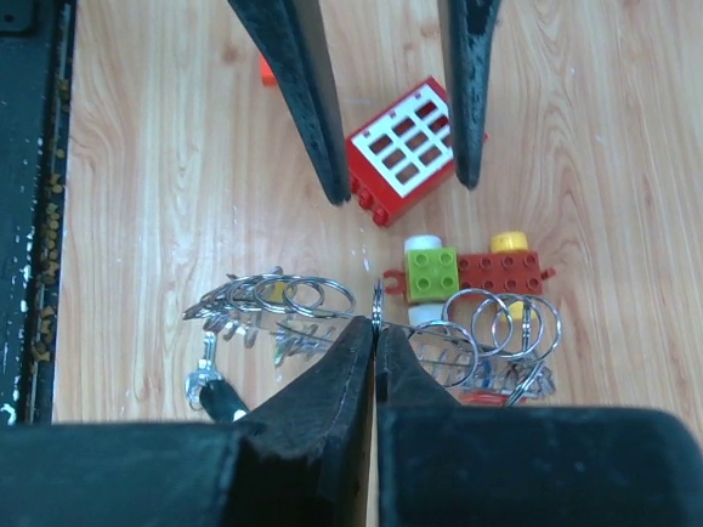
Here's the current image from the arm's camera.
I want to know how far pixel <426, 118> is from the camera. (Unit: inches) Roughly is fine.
15 inches
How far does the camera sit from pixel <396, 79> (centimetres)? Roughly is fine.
42 centimetres
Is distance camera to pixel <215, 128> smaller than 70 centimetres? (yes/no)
yes
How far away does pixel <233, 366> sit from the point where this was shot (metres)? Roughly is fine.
0.36 metres
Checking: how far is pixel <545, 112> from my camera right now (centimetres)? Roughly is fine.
42 centimetres
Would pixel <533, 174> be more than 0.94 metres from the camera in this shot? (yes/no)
no
